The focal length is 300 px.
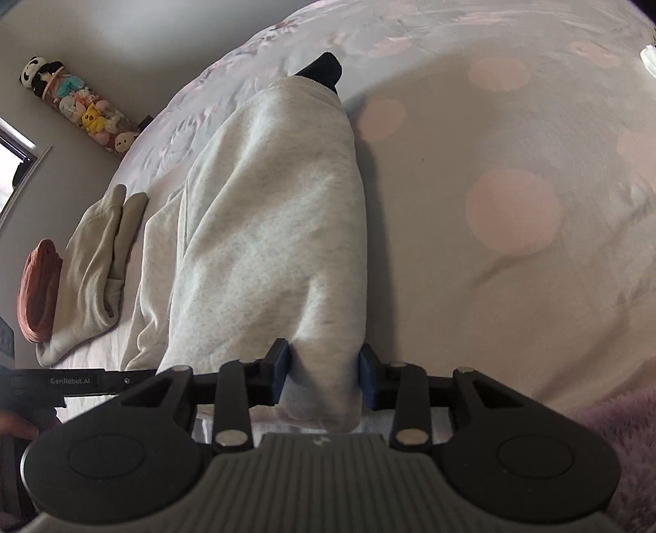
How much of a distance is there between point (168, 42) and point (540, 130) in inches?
79.87

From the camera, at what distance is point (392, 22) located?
38.9 cm

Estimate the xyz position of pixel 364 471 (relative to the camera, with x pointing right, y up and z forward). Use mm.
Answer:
(8, -36, 47)

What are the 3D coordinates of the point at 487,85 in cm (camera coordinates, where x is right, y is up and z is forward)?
(16.7, 19.2, 23.3)

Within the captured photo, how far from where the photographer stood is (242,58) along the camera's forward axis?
28.53 inches

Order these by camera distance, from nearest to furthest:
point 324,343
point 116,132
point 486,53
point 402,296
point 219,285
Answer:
point 324,343 → point 219,285 → point 402,296 → point 486,53 → point 116,132

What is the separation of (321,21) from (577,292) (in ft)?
2.60

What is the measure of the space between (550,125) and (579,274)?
138 mm

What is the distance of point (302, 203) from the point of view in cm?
17.9

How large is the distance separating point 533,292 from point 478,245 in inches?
1.94

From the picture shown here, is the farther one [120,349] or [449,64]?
[120,349]

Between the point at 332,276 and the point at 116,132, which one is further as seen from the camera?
the point at 116,132

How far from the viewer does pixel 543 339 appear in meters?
0.14

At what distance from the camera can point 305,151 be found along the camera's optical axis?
0.20m

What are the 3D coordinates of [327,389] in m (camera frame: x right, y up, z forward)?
(0.002, -0.050, 0.128)

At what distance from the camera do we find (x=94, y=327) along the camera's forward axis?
398 millimetres

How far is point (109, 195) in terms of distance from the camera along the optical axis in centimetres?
51.4

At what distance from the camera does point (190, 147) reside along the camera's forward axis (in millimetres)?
536

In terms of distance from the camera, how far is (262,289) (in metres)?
0.16

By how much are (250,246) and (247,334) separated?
5.4 centimetres

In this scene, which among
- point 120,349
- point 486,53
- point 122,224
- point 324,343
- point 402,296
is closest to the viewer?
point 324,343

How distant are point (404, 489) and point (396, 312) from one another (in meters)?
0.16

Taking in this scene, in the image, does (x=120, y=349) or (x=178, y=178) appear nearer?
(x=120, y=349)
